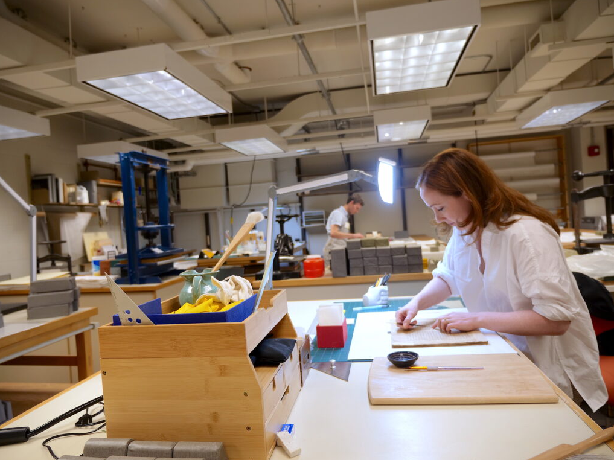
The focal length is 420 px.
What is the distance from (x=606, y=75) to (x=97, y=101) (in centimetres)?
708

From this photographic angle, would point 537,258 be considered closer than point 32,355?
Yes

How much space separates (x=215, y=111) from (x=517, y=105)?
4.64 m

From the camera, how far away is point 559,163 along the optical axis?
9.26 metres

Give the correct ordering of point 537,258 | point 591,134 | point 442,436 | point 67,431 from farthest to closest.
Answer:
point 591,134 > point 537,258 > point 67,431 > point 442,436

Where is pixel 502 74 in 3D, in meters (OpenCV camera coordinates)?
(3.19, -2.54, 6.90)

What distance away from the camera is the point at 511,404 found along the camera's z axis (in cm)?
108

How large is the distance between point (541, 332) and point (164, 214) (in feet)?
15.3

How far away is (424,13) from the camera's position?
245cm

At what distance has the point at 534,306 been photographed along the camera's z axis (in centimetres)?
145

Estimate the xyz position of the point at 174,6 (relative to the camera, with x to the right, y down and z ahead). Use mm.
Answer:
(-1116, -1883, 3558)

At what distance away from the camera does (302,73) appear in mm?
6449

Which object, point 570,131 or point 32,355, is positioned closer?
point 32,355

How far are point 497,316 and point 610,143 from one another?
9486mm

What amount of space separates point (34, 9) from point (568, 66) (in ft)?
17.9

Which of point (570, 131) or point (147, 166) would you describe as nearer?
point (147, 166)

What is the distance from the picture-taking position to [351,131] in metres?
7.23

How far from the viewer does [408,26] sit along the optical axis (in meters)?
2.49

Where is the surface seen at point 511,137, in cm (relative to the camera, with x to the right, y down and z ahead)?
(459, -209, 950)

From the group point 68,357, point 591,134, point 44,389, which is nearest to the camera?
point 44,389

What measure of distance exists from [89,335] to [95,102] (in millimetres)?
2550

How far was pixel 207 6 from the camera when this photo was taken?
4.10m

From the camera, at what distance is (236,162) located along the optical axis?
1033 centimetres
